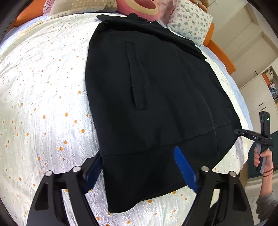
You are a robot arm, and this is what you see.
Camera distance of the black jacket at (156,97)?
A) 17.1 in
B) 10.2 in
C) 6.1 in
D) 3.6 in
C) 6.1 in
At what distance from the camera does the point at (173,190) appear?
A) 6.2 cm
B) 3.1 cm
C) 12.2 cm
C) 12.2 cm
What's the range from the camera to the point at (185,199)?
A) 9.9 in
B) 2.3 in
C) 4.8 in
C) 4.8 in
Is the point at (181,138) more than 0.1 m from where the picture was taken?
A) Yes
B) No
A) Yes
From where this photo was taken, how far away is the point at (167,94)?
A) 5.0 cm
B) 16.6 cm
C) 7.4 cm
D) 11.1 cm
B) 16.6 cm
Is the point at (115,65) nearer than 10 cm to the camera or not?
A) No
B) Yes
A) No
